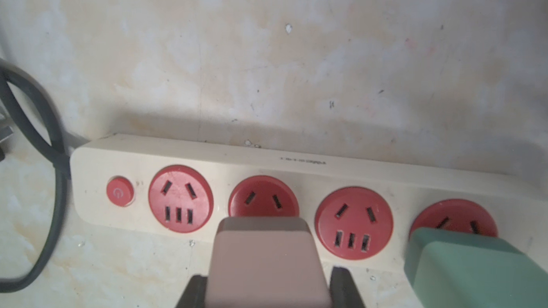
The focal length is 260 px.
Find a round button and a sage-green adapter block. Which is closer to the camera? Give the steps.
Round button: pixel (120, 192), depth ≈ 14.4 cm
Sage-green adapter block: pixel (488, 296), depth ≈ 8.9 cm
Comparison: 8.9 < 14.4
Closer to the camera: sage-green adapter block
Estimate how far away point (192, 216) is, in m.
0.140
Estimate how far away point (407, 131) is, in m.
0.143
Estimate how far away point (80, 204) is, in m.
0.153
